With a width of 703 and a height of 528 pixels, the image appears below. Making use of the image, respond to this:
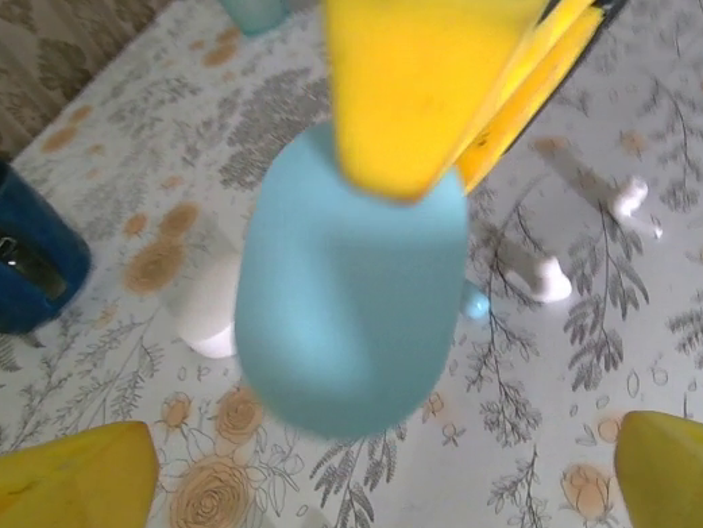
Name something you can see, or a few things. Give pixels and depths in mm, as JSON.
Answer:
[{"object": "floral-print tabletop", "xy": [694, 331], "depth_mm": 218}]

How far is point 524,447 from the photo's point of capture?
21.3cm

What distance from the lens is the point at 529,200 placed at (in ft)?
0.958

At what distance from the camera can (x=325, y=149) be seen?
0.094 m

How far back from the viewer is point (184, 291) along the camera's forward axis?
337 millimetres

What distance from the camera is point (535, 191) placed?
11.60 inches

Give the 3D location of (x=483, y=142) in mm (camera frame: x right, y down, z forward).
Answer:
(28, -26, 111)

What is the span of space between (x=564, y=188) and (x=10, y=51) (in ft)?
1.847

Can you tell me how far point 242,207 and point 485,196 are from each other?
0.168 metres

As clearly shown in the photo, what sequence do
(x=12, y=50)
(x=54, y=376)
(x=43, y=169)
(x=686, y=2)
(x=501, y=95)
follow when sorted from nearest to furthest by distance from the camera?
(x=501, y=95)
(x=54, y=376)
(x=686, y=2)
(x=43, y=169)
(x=12, y=50)

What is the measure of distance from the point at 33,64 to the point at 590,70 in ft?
1.815

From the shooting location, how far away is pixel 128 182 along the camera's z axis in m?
0.441

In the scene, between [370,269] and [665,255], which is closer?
[370,269]

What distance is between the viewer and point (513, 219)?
0.287m

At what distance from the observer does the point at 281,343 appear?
3.70 inches

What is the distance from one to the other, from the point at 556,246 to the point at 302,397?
0.212 meters

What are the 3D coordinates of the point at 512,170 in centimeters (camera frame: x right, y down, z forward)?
(9.6, -5.6, 31.0)

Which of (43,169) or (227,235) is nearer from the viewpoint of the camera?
(227,235)
